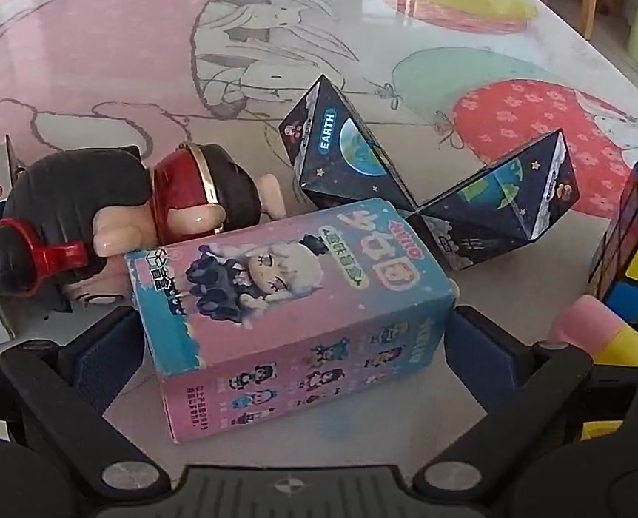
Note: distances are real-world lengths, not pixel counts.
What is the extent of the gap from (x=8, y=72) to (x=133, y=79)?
0.088 metres

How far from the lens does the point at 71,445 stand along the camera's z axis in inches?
2.64

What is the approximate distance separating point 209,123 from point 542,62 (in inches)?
9.51

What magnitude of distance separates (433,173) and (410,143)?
2.5 cm

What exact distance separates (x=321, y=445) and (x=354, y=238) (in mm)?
56

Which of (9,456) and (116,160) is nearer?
(9,456)

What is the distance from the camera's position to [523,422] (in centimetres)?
7.5

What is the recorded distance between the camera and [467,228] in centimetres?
16.9

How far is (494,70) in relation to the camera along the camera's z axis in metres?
0.330

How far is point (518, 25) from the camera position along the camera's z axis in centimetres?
40.7

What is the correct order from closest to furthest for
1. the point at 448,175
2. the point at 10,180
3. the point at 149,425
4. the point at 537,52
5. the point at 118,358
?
the point at 118,358 → the point at 149,425 → the point at 10,180 → the point at 448,175 → the point at 537,52

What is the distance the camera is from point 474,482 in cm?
6.4

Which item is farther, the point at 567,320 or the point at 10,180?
the point at 10,180

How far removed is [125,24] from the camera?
347 millimetres

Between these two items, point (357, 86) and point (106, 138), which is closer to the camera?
point (106, 138)

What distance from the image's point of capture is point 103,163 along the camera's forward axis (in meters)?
0.148

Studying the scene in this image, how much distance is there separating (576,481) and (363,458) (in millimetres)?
87

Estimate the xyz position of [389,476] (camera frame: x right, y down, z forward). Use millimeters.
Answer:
(9, 28, 65)

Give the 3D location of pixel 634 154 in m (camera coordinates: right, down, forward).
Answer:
(0.178, -0.053, 0.269)

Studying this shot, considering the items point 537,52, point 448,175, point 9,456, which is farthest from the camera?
point 537,52

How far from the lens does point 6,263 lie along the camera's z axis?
12.7cm

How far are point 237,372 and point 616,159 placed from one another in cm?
24.3

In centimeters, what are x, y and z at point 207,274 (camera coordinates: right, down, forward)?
(-2.6, 0.4, 12.9)
